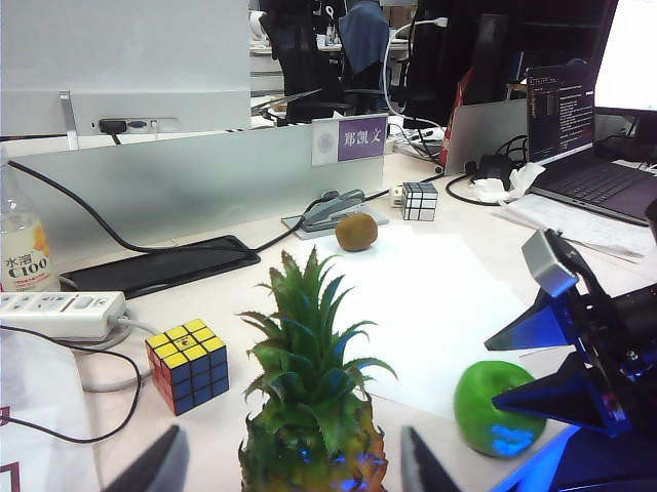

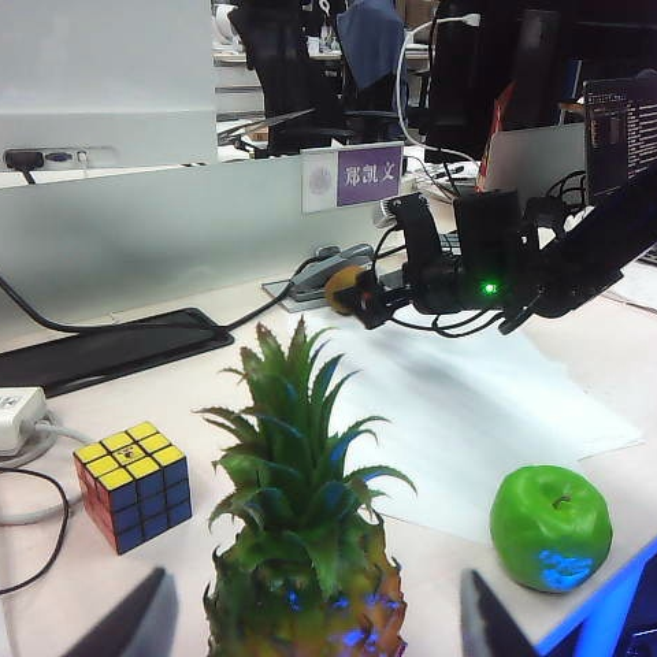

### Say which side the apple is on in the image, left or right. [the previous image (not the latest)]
right

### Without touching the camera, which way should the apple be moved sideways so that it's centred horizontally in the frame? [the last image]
left

